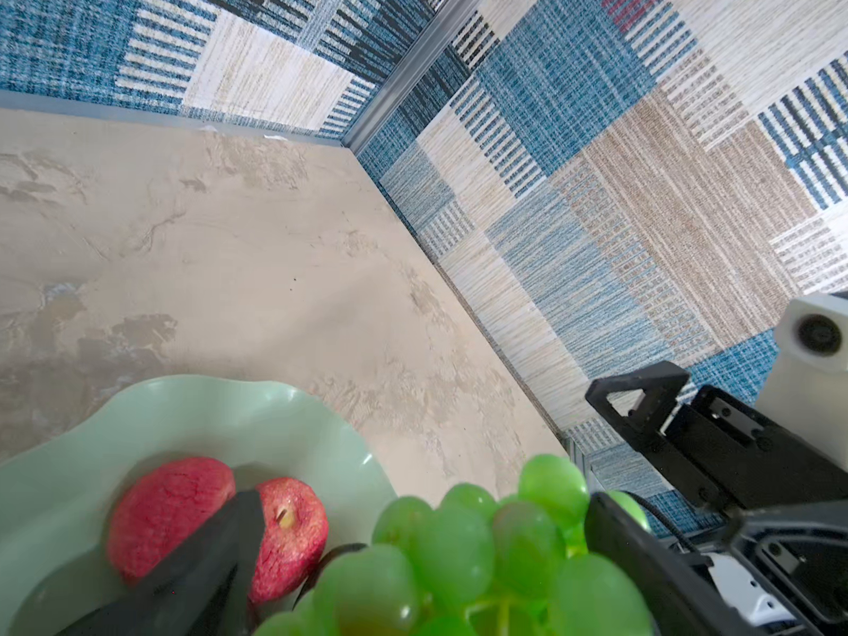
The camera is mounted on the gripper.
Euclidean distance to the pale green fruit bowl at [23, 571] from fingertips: 18.3 cm.
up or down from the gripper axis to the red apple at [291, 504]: Down.
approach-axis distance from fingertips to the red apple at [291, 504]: 7.8 cm.
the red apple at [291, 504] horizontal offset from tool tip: Left 7.5 cm.
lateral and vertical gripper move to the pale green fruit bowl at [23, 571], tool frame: Left 16.6 cm and down 7.2 cm.
